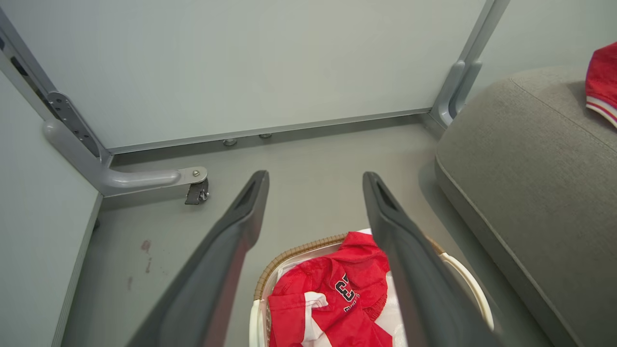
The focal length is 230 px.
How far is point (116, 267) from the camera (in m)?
0.448
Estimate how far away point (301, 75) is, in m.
0.559
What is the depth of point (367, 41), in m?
0.544
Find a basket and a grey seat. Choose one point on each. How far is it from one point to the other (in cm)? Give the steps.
Basket: pixel (318, 248), depth ≈ 35.6 cm
Grey seat: pixel (526, 166), depth ≈ 36.0 cm
Difference across the image ≈ 35.4 cm
Depth difference = 36.0 - 35.6 = 0.4 cm
Distance = √(difference across the image² + depth difference²) = √(35.4² + 0.4²) = 35.4 cm
